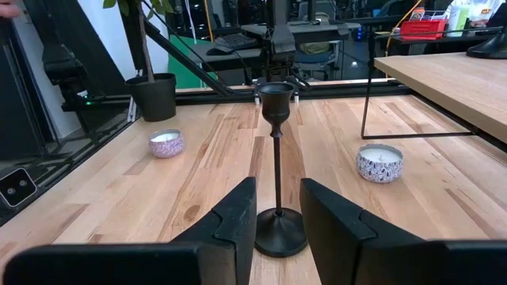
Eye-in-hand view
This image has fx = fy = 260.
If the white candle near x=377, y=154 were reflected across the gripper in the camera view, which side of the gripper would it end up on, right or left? left
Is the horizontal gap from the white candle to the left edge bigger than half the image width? yes
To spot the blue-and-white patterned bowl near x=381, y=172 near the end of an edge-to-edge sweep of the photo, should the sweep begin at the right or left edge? left
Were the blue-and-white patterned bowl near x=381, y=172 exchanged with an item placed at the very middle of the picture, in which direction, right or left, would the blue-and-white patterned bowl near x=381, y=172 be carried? left
